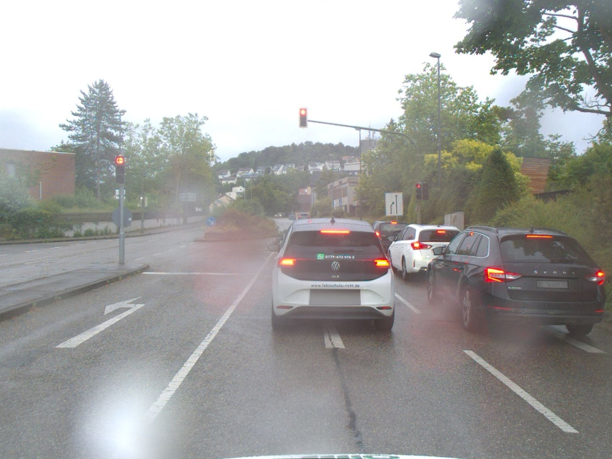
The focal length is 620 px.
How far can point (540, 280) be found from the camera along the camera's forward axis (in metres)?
7.72

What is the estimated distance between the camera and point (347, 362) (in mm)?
8149

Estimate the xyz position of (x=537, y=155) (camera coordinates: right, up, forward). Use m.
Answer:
(28.97, 8.78, 76.60)

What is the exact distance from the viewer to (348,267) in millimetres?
8376

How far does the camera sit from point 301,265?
8428mm

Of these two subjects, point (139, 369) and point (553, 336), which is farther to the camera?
point (553, 336)

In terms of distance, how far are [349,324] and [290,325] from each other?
33.2 inches

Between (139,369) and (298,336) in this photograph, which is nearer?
(139,369)

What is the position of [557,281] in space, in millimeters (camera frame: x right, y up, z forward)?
(3264, -649, 7971)

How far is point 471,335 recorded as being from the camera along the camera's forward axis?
8.51m

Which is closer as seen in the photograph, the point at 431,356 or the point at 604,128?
the point at 431,356

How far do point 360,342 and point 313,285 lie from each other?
95cm

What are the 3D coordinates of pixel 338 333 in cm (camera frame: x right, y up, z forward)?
(44, -134, 837)

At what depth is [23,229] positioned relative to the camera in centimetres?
4341

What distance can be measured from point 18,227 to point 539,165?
49.2 meters

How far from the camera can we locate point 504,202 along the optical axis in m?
27.8

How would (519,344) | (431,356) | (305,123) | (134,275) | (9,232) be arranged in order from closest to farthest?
(431,356)
(519,344)
(134,275)
(305,123)
(9,232)

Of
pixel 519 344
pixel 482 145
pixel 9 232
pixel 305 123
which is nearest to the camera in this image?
pixel 519 344

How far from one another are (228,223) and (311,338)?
32058 millimetres

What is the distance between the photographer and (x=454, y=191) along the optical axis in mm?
32093

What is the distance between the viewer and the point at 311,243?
27.3 feet

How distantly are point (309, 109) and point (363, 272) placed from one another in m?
24.3

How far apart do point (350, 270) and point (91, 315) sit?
15.0ft
